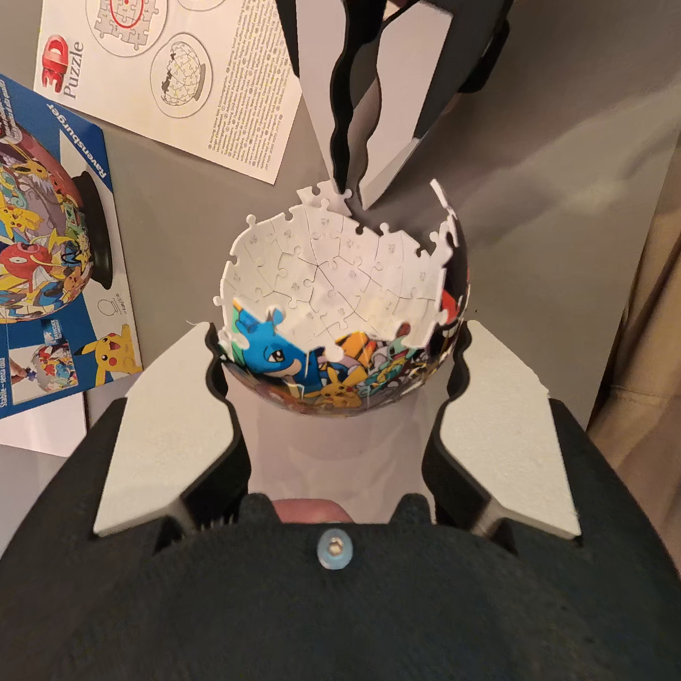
how far past the spot at pixel (457, 622) is the spot at pixel (203, 221), depth-wise
Report lengths in cm. Format: JSON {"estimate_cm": 18.2}
Estimate depth: the spot at pixel (553, 124). Report lengths in cm. Format: JSON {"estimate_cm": 17.6}
please estimate depth for the spot at pixel (194, 491)
Report lengths in cm. Format: JSON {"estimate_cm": 6.1}
how far away is the spot at pixel (164, 178) from the camera in this shot
Report lengths in cm. Format: JSON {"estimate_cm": 22.3}
How far away from the viewer does the spot at pixel (119, 194) sit? Report lengths in cm. Format: JSON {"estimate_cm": 23.2}
How much distance separates the camera from the spot at pixel (481, 505)? Report lengths in cm. Format: JSON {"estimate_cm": 6.0}
Any idea how far the spot at pixel (164, 178) is from the spot at pixel (481, 505)? Report lengths in cm. Format: JSON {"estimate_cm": 27.6}
